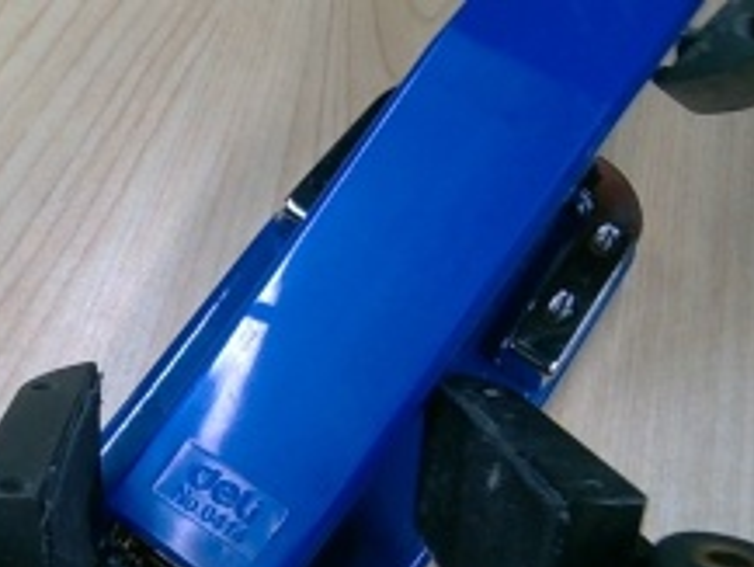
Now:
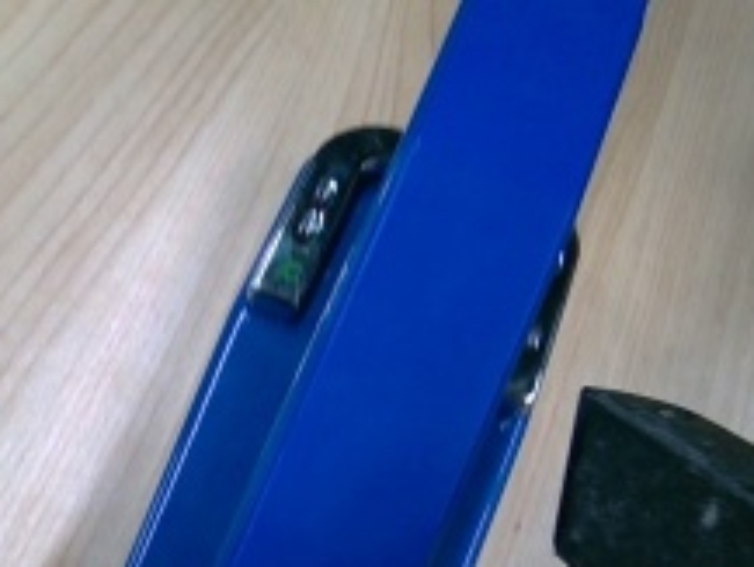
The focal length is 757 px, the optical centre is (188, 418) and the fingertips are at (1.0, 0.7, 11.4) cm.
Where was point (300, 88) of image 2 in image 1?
[246, 100]
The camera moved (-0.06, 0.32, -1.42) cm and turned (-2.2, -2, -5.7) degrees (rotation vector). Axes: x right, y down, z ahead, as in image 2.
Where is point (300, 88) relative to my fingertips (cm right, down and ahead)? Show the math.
Match in image 1: (246, 100)
Lens distortion: small
With the camera's turn undone = (246, 100) rotated by (2.2, 2, 5.7) degrees = (307, 73)
Shift in y = 73 − 88 = -15 px
Pixels from centre = 73 − 418 = -345 px
Depth = (focal length × move down − pixels from centre × move ahead) ÷ shift = (757 × 0.32 − (-345) × (-1.42)) ÷ (-15) = (242.24 − 489.9) ÷ (-15) = -247.66 ÷ (-15) = 16.5 cm
Right of the camera = (x − centre x) × depth ÷ focal length = (300 − 188) × 16.5 ÷ 757 = 2.4 cm
Down from the camera = (y − centre y) × depth ÷ focal length = (88 − 418) × 16.5 ÷ 757 = -7.2 cm
From the fingertips = (right, down, depth) − fingertips = (2.4, -7.2, 16.5) − (1.0, 0.7, 11.4) = (1.4, -7.9, 5.1) cm
Between the fingers? no
